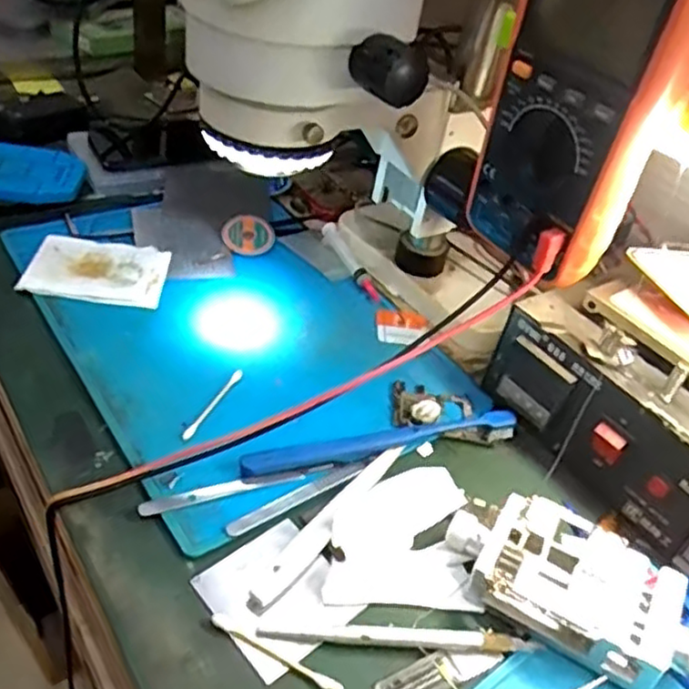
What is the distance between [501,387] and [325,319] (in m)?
0.150

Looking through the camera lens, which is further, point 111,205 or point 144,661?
point 111,205

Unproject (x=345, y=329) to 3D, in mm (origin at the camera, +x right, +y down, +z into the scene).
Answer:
(0, -13, 542)

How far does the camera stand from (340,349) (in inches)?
20.65

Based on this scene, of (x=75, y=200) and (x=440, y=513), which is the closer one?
(x=440, y=513)

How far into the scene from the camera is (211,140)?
406 millimetres

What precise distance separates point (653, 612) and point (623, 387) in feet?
0.399

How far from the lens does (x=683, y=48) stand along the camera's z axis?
0.298 m

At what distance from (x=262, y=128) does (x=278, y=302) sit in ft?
0.614

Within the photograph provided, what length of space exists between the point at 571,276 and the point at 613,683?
0.210 meters

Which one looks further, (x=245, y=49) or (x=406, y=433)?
(x=406, y=433)

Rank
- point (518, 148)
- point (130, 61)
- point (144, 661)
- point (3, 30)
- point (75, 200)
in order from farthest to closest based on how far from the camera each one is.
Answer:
point (130, 61) → point (3, 30) → point (75, 200) → point (518, 148) → point (144, 661)

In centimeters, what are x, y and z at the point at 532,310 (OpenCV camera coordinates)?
(12.4, -2.3, 45.8)

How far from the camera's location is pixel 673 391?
15.90 inches

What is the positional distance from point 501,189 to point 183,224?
1.008 ft

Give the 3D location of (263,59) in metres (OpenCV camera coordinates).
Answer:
(-0.043, -0.152, 0.359)

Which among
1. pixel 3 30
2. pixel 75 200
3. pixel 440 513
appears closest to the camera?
pixel 440 513

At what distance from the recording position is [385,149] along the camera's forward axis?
20.68 inches

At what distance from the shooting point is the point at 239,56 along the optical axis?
35.8cm

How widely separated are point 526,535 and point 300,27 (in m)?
0.296

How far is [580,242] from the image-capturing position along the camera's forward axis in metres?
0.369

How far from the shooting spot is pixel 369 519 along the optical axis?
40.8 centimetres

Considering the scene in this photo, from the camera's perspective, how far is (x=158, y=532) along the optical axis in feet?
1.257
